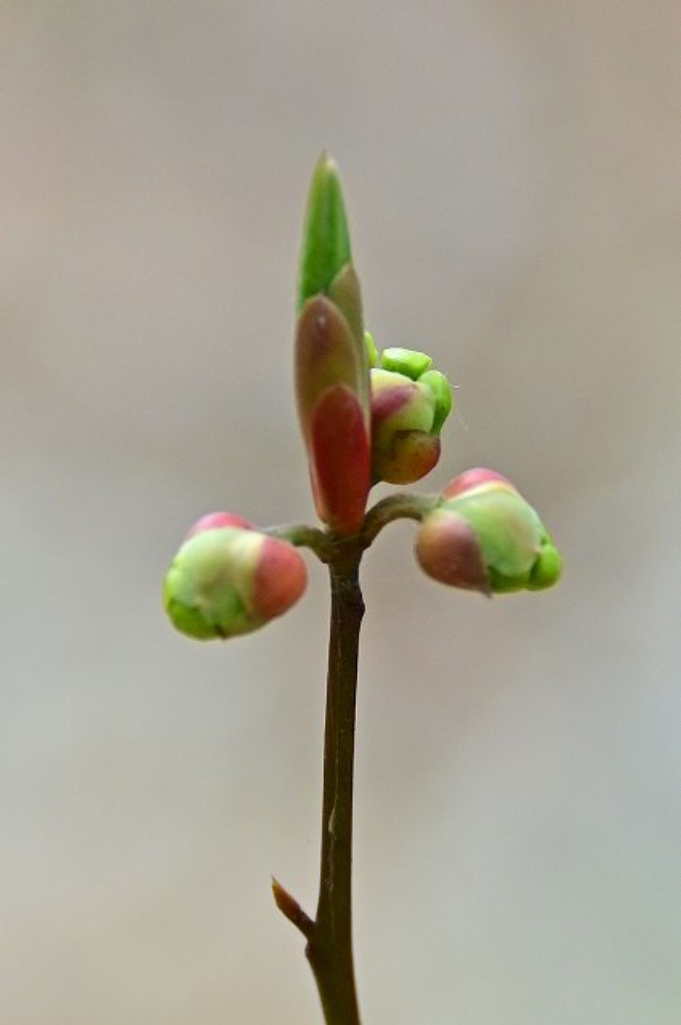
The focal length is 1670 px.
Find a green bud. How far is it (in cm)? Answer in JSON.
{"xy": [322, 233], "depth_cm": 7.0}
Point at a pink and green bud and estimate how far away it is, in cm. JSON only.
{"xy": [334, 359], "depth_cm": 7.1}
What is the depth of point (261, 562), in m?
0.07
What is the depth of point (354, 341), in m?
0.07
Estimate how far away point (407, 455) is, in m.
0.08
